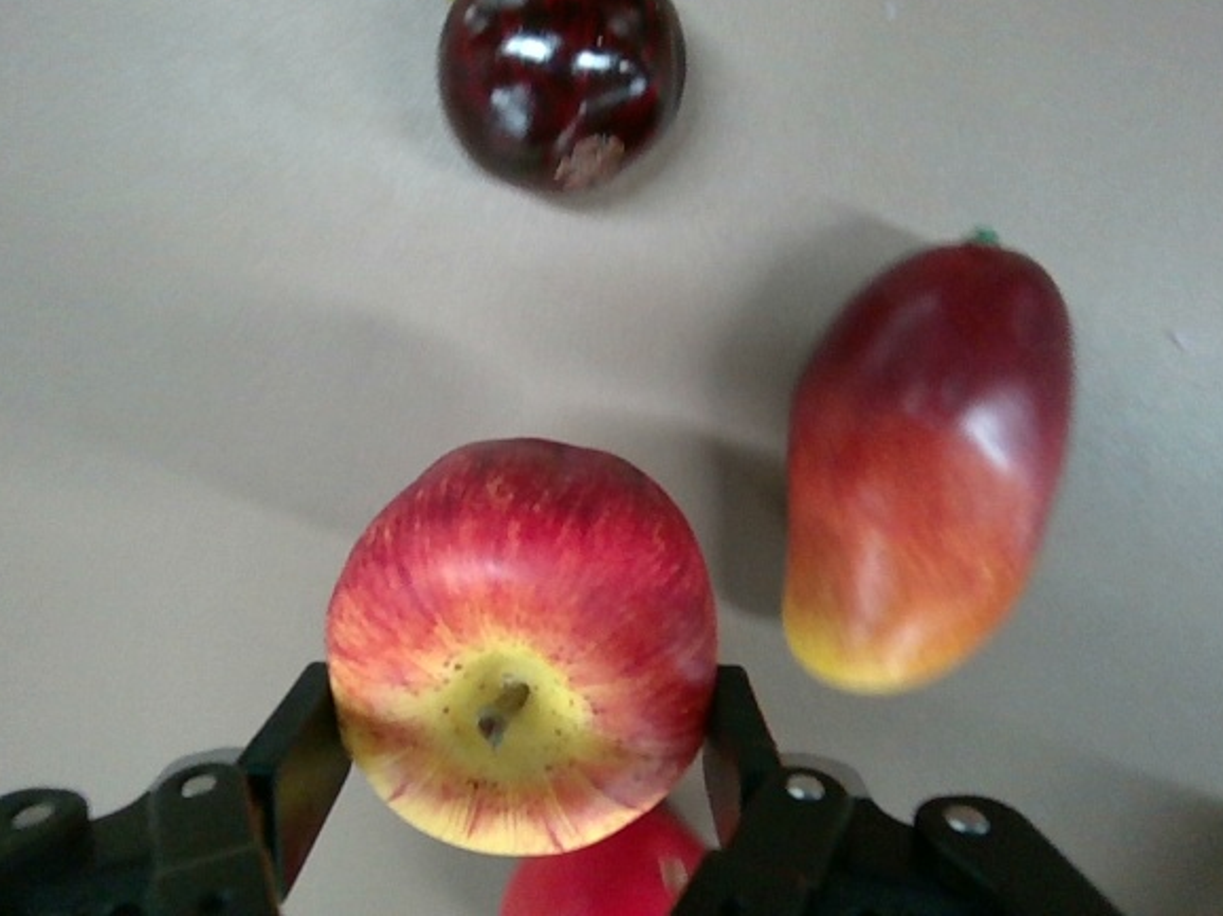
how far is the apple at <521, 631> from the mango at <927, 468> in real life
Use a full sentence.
Measured in 3D, the distance from the mango at <927, 468> to the apple at <521, 631> is 110 millimeters.
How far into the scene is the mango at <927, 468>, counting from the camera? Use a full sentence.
From where the picture was taken, the mango at <927, 468> is about 189 millimeters away.
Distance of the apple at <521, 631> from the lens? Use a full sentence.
The z-distance from the camera to the apple at <521, 631> is 130 millimeters.
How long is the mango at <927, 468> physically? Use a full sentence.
A ruler laid along the mango at <927, 468> would read about 113 millimeters.
